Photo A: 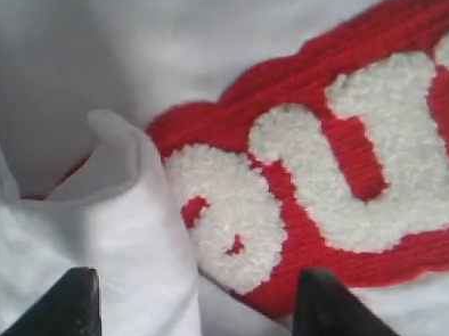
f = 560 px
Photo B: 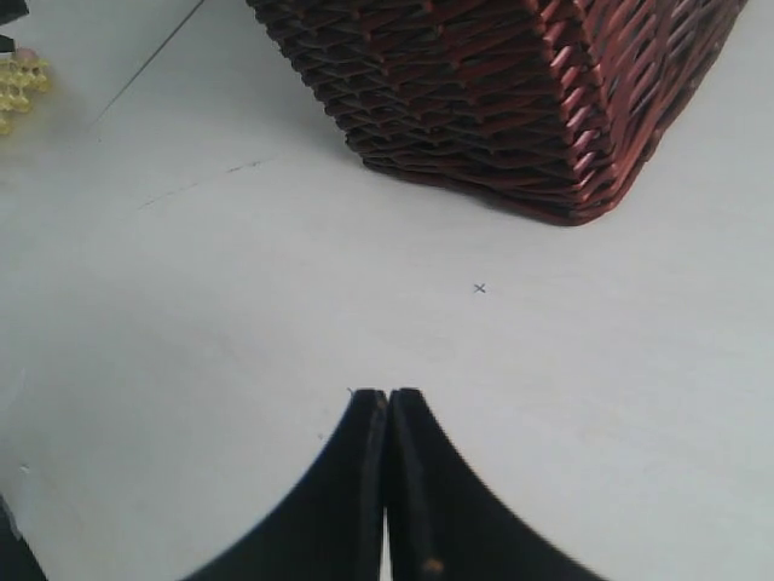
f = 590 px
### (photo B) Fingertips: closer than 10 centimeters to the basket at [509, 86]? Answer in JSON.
{"answer": false}

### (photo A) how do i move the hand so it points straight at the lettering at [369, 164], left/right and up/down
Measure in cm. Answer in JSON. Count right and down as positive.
{"right_cm": 4.6, "down_cm": -1.8}

